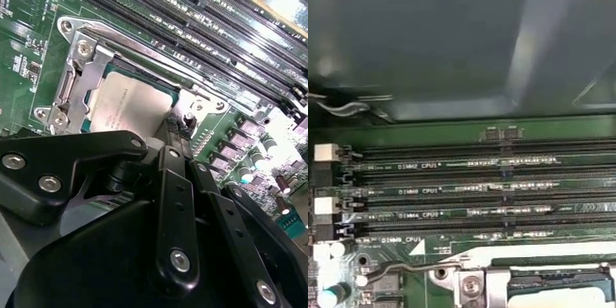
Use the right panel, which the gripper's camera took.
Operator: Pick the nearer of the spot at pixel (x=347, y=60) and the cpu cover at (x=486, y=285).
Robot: the spot at pixel (x=347, y=60)
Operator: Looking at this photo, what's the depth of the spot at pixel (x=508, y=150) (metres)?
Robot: 0.171 metres
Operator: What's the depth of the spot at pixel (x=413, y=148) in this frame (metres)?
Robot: 0.172 metres
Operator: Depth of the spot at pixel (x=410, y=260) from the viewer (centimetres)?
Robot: 16.8 centimetres
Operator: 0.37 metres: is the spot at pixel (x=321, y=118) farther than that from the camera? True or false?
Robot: false
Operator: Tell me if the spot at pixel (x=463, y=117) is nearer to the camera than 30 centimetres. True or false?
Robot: true
